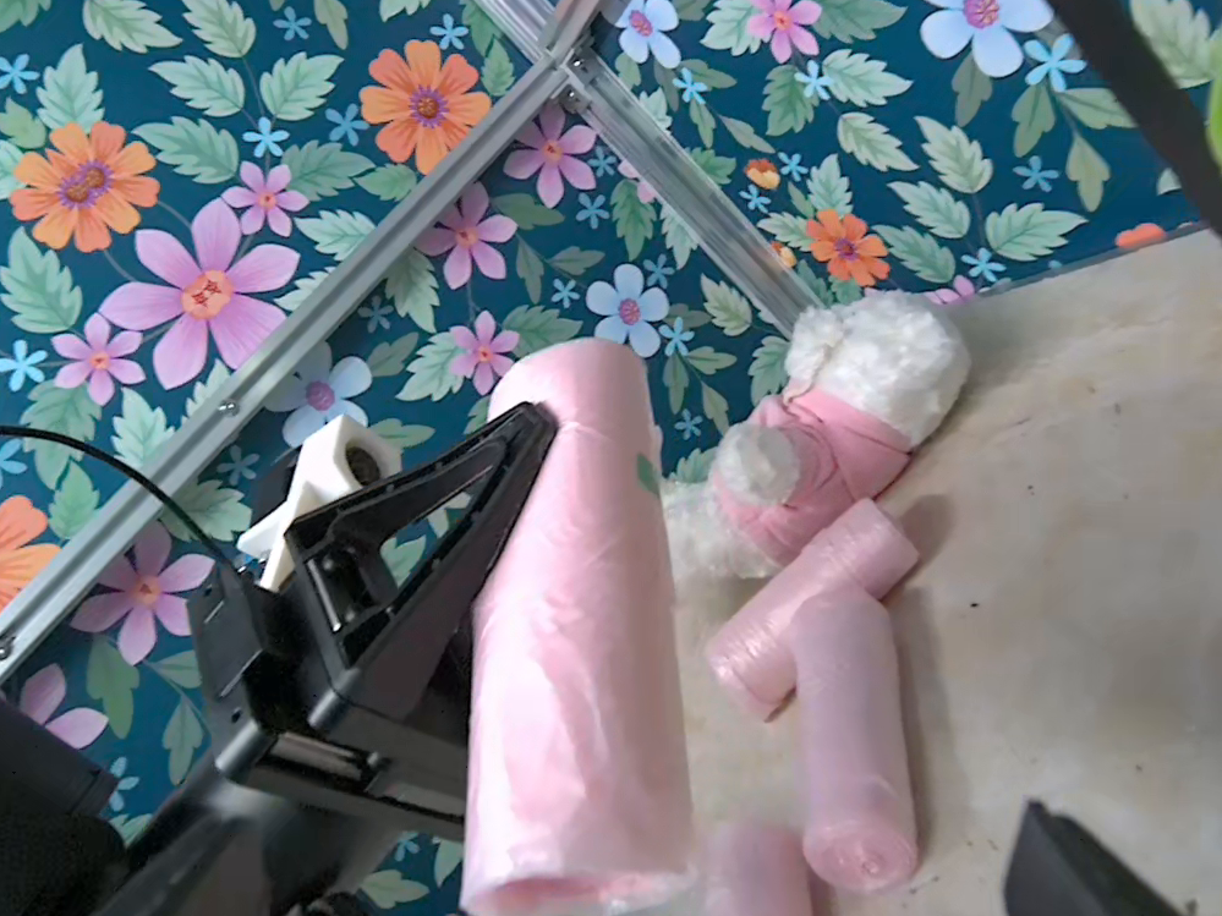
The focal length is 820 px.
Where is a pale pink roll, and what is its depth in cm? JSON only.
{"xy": [577, 740], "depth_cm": 16.5}
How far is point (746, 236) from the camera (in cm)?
83.2
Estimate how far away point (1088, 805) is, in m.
0.319
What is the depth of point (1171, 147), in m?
0.193
